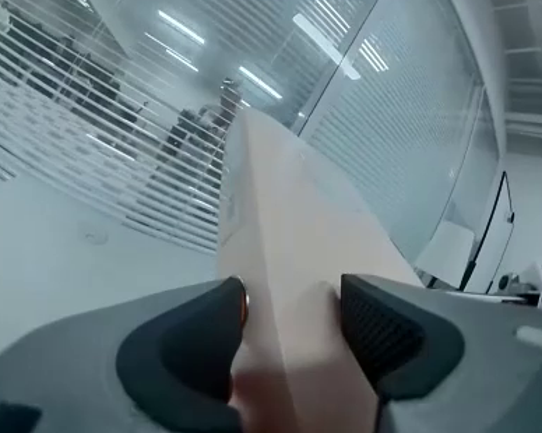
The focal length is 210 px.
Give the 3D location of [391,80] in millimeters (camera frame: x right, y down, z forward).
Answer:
(428, -473, 572)

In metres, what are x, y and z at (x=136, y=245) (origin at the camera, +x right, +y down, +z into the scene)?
(-0.268, 0.065, 0.397)

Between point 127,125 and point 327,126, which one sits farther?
point 327,126

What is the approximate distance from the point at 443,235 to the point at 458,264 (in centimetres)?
10.0

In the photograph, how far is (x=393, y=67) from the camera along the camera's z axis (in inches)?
21.82

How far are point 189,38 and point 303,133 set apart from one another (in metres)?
0.36

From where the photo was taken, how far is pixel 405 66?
570mm

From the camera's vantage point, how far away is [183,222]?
0.50 metres

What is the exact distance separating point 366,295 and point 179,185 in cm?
46.9

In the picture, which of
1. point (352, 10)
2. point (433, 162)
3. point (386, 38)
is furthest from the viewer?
point (433, 162)

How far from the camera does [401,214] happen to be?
0.83 m

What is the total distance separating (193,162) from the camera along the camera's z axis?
1.511 ft

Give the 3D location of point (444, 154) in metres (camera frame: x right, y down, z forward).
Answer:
(0.901, -0.289, 0.847)

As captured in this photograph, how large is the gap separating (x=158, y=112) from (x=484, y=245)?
1498 millimetres

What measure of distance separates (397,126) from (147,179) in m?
0.82

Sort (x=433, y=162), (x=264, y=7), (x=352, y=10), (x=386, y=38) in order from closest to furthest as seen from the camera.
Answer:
1. (x=264, y=7)
2. (x=352, y=10)
3. (x=386, y=38)
4. (x=433, y=162)

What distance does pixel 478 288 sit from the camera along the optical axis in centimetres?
109.2

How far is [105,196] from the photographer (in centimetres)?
40.5

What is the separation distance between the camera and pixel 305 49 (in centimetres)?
43.9

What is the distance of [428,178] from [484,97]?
94.9 cm

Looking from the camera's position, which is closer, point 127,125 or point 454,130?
point 127,125

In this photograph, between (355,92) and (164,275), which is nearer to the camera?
(164,275)

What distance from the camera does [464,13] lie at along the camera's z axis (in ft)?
1.80
